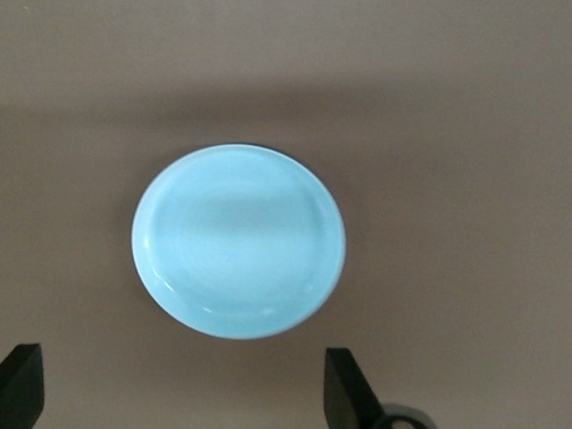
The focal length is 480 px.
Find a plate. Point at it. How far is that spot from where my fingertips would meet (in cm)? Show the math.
Where the fingertips would meet: pixel (188, 360), depth ≈ 16.4 cm
Plate: pixel (237, 229), depth ≈ 43.2 cm
Ahead = object depth - fingertip depth = 43.2 - 16.4 = 26.8 cm
Right of the fingertips ≈ 2.6 cm
Down from the fingertips ≈ -2.0 cm
Distance = √(ahead² + right² + down²) = √(26.8² + 2.6² + (-2.0)²) = 27.0 cm
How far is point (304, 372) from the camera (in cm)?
47.5
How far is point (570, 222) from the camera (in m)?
0.406
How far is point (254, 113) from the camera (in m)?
0.402
